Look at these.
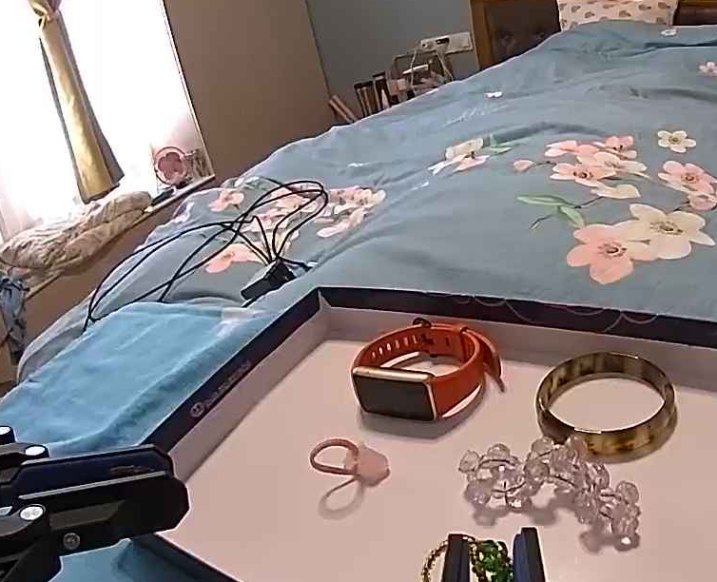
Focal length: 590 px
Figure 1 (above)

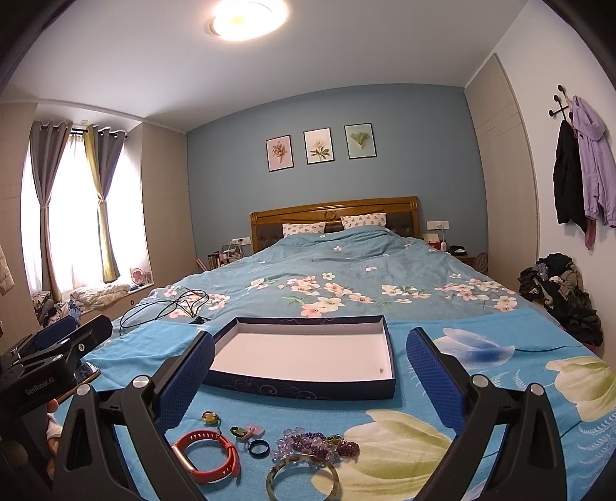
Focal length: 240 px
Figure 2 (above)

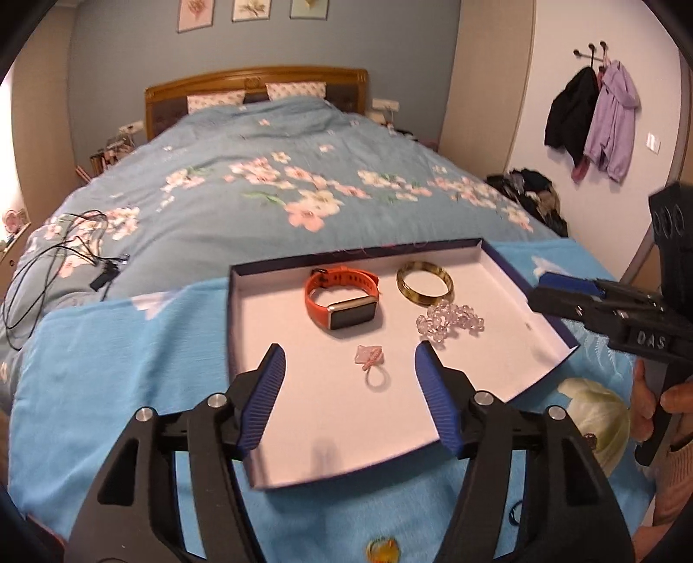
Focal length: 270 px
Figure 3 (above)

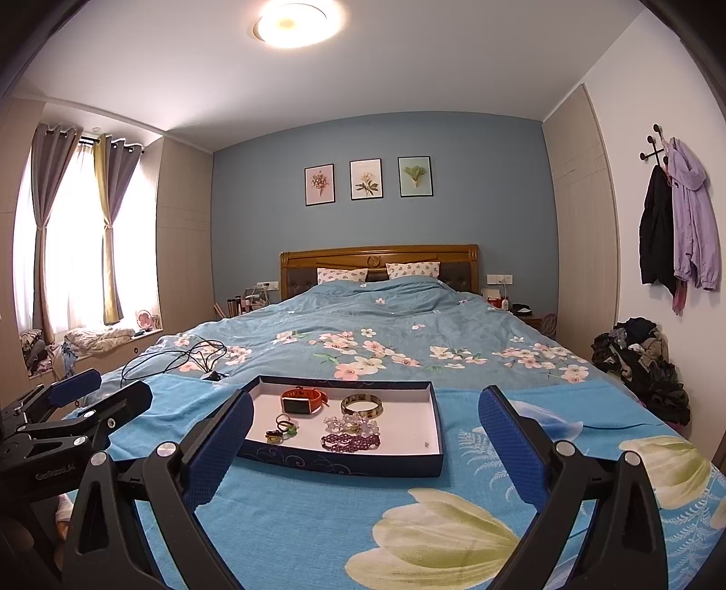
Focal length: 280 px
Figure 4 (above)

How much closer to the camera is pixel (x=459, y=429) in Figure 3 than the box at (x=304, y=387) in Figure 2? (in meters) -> 0.191 m
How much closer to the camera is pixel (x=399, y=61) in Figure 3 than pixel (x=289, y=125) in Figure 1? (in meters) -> 1.123 m
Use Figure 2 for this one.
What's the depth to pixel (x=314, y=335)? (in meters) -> 0.429 m
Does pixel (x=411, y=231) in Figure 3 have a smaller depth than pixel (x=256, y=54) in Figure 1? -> Yes
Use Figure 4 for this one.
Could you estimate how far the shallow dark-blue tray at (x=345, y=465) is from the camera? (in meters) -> 0.257 m
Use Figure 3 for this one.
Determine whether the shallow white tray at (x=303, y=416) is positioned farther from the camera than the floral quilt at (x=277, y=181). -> No
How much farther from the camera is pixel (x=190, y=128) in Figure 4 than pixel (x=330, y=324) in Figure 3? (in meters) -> 1.628 m
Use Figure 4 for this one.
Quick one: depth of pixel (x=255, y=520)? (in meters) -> 0.188 m
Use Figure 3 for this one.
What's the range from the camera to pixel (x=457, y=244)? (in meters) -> 0.300 m
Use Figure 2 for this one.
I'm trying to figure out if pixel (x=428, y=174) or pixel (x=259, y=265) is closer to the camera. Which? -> Pixel (x=259, y=265)
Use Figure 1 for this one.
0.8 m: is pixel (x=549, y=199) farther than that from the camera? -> No
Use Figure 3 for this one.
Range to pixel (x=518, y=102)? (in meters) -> 1.310 m
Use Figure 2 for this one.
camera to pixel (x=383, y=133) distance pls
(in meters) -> 2.107 m
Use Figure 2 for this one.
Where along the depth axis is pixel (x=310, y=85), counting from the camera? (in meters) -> 2.005 m
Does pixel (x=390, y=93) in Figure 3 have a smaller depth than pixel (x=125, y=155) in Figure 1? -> Yes
